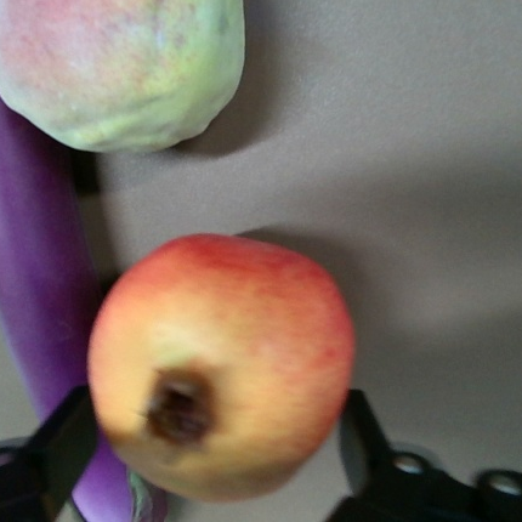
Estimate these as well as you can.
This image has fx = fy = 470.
How wide should I open the fingers to get around the fruit at pixel (220, 357)? 71 mm
In terms of depth, which comes first from the camera: the eggplant at pixel (12, 176) or the fruit at pixel (220, 357)? the fruit
